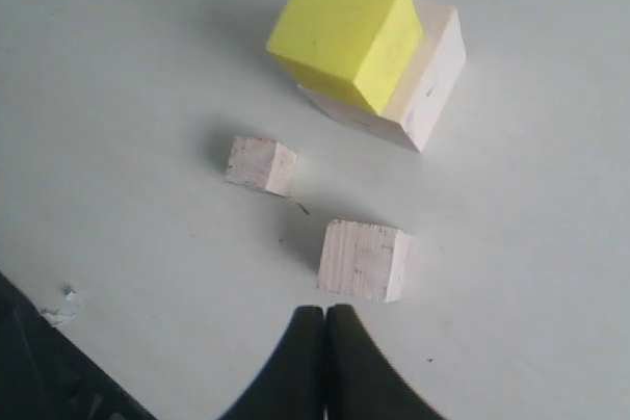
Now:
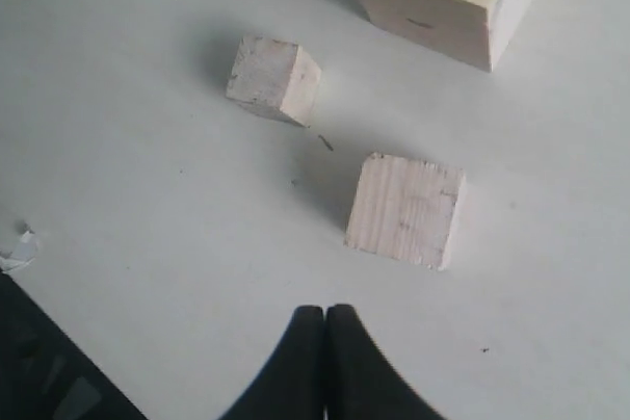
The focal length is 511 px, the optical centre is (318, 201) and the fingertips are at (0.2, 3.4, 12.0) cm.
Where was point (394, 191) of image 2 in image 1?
[349, 246]
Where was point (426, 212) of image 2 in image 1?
[373, 261]
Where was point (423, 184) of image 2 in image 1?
[370, 240]
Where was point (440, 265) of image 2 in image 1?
[385, 299]
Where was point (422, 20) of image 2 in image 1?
[364, 121]
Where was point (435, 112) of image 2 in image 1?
[383, 183]
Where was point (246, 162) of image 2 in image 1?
[243, 227]
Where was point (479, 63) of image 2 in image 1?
[411, 148]
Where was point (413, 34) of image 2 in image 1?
[362, 129]
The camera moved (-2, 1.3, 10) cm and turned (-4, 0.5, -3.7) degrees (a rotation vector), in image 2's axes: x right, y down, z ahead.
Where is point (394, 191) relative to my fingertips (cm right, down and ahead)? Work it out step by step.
Same point in image 1: (349, 246)
Lens distortion: small
Corrected for the turn = (349, 246) rotated by (4, -0.5, 3.7) degrees = (343, 212)
Shift in x = 343 − 394 = -51 px
Pixels from centre = 343 − 318 = 25 px
Depth = (focal length × move right − pixels from centre × move ahead) ÷ shift = (511 × (-2) − 25 × 10) ÷ (-51) = (-1022 − 250) ÷ (-51) = -1272 ÷ (-51) = 24.9 cm
Right of the camera = (x − centre x) × depth ÷ focal length = (394 − 318) × 24.9 ÷ 511 = 3.7 cm
Down from the camera = (y − centre y) × depth ÷ focal length = (191 − 201) × 24.9 ÷ 511 = -0.5 cm
Offset = (right, down, depth) − fingertips = (3.7, -0.5, 24.9) − (0.2, 3.4, 12.0) = (3.5, -3.9, 12.9) cm
Would closing now pinch that exact spot? no
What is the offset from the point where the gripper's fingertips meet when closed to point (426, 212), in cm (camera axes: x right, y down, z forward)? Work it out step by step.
Same point in image 1: (373, 261)
Lens distortion: small
Corrected for the turn = (373, 261) rotated by (4, -0.5, 3.7) degrees = (365, 228)
Shift in x = 365 − 426 = -61 px
Pixels from centre = 365 − 318 = 47 px
Depth = (focal length × move right − pixels from centre × move ahead) ÷ shift = (511 × (-2) − 47 × 10) ÷ (-61) = (-1022 − 470) ÷ (-61) = -1492 ÷ (-61) = 24.5 cm
Right of the camera = (x − centre x) × depth ÷ focal length = (426 − 318) × 24.5 ÷ 511 = 5.2 cm
Down from the camera = (y − centre y) × depth ÷ focal length = (212 − 201) × 24.5 ÷ 511 = 0.5 cm
Offset = (right, down, depth) − fingertips = (5.2, 0.5, 24.5) − (0.2, 3.4, 12.0) = (5.0, -2.9, 12.5) cm
Would closing now pinch that exact spot? no
